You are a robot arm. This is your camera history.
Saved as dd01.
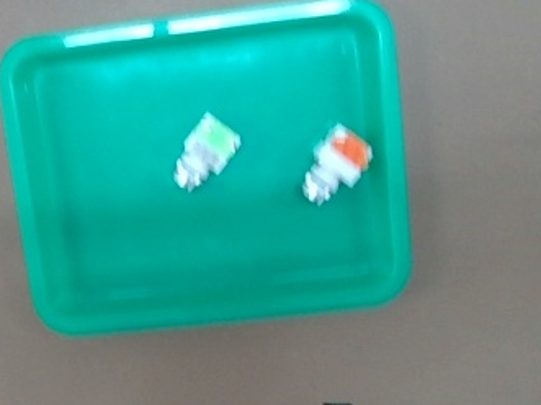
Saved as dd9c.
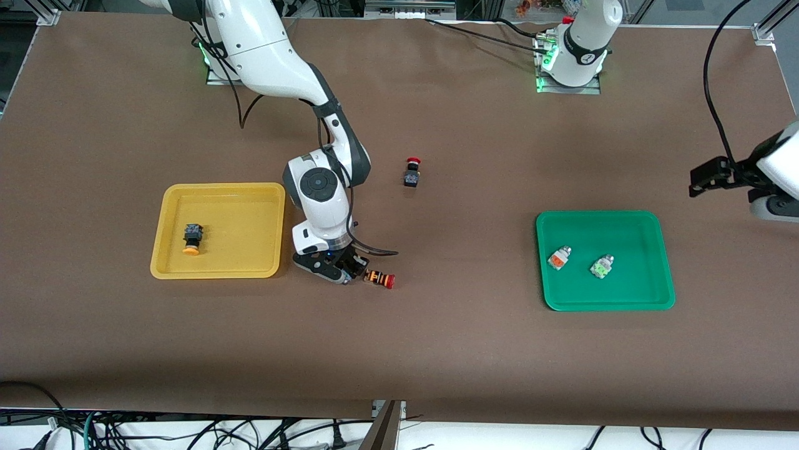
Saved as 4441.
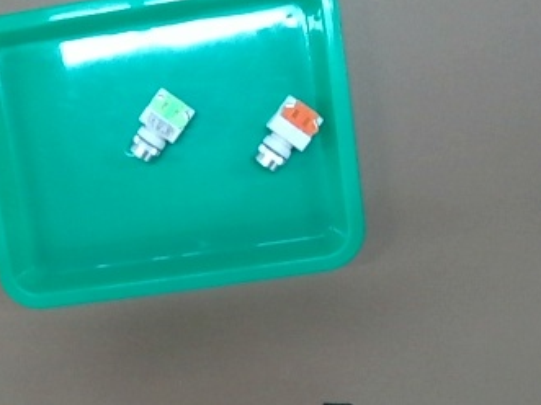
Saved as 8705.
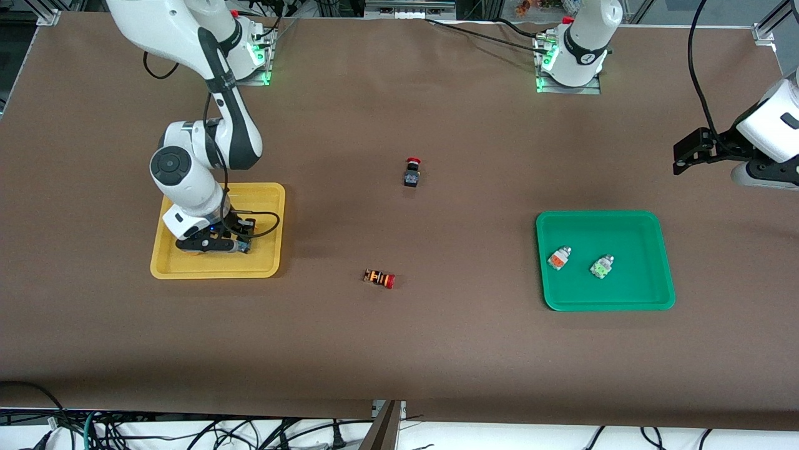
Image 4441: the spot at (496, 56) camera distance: 23 inches.
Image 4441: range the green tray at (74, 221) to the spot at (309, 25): 11 inches.
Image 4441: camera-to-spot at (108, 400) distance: 24 inches.
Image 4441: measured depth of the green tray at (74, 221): 23 inches.
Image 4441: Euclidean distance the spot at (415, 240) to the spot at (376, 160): 3 inches.
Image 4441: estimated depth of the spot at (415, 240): 24 inches.
